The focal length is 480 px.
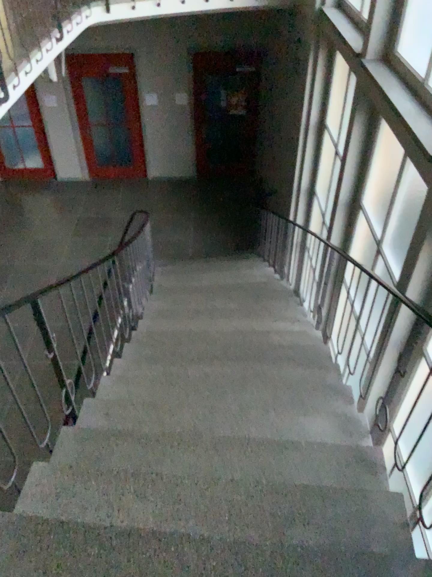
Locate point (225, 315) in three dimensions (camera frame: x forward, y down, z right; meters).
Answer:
(4.52, 0.31, 0.09)

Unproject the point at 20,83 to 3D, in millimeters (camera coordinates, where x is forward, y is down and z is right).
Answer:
(3615, -1491, -1462)

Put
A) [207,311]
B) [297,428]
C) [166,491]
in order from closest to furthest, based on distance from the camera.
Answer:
[166,491] < [297,428] < [207,311]

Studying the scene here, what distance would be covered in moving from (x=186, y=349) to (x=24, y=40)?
2777 mm

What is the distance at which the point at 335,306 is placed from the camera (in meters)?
4.70

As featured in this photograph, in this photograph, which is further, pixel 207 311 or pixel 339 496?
pixel 207 311

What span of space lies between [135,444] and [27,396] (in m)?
0.57

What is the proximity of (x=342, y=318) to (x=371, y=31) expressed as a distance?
239 centimetres

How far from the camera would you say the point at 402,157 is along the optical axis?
316cm

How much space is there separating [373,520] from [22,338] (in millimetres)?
1635

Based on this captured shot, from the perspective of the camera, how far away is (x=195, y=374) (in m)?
3.24

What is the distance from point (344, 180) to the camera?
14.0ft

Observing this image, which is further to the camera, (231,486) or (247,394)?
(247,394)

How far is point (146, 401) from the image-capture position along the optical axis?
2.82m

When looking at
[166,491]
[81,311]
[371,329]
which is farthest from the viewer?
[371,329]

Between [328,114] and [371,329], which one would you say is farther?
[328,114]

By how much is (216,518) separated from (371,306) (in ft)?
8.73

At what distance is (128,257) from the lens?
422 centimetres

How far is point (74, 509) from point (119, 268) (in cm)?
218

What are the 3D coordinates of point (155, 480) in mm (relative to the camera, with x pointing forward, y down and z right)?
(2090, 857, -260)

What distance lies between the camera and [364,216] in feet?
13.4

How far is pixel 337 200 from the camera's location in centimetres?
440

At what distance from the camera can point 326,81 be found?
4883mm
